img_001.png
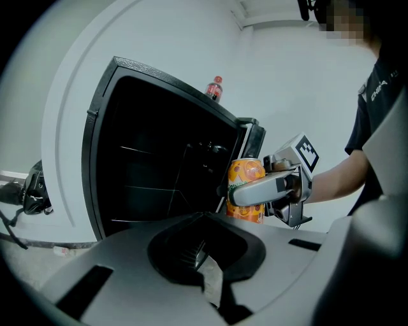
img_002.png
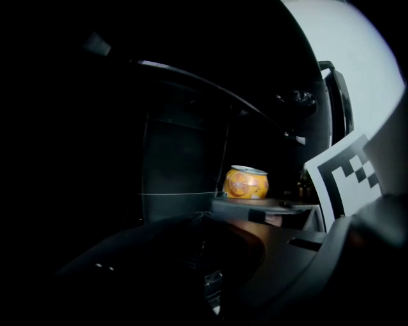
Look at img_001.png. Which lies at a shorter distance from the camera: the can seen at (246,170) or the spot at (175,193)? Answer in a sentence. Pretty sure it's the can seen at (246,170).
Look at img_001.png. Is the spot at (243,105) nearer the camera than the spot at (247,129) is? no
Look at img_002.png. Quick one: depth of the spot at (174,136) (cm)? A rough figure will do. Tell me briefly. 28 cm from the camera.
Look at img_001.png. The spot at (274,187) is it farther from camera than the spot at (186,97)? no
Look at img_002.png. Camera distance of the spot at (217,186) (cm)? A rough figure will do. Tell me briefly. Roughly 39 cm from the viewpoint.
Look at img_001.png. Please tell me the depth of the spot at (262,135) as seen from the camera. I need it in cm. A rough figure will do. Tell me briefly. Somewhere near 25 cm.
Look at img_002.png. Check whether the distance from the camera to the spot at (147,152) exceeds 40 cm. no
